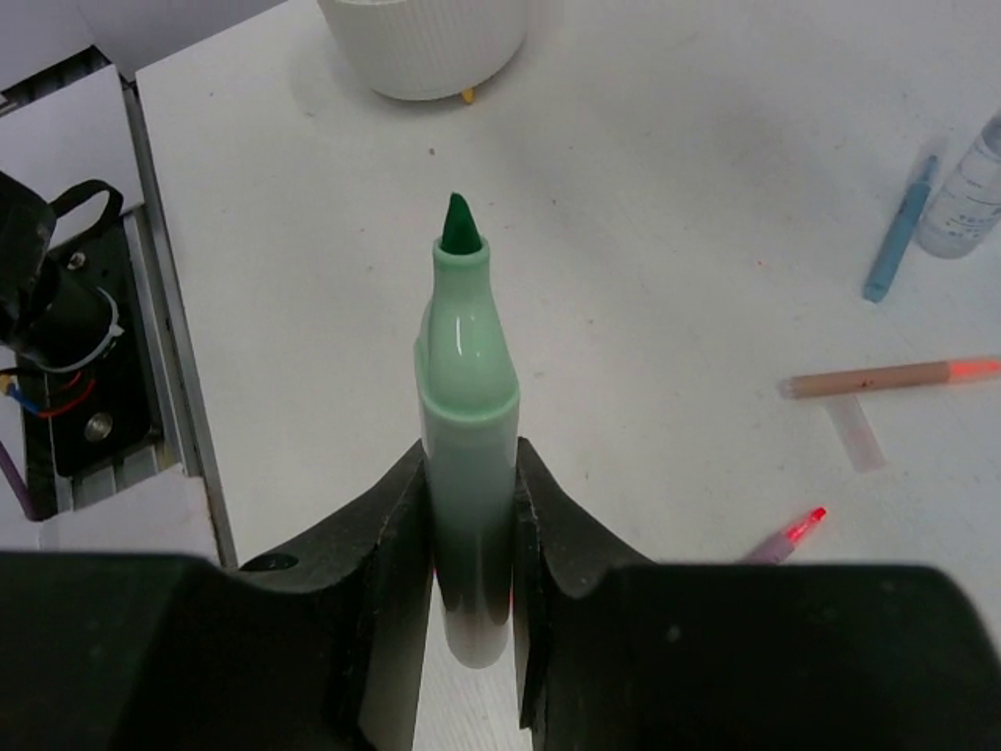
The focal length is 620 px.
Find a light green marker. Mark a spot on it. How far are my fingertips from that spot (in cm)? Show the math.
Where the fingertips would meet: at (475, 453), depth ≈ 14.9 cm
Light green marker: at (466, 382), depth ≈ 8.5 cm
Forward = object depth - fingertip depth = 8.5 - 14.9 = -6.4 cm
Right of the fingertips ≈ 0.2 cm
Down from the fingertips ≈ -1.7 cm
Distance = √(forward² + right² + down²) = √((-6.4)² + 0.2² + (-1.7)²) = 6.6 cm
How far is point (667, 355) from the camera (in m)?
0.352
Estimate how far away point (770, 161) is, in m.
0.392
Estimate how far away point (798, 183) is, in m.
0.382
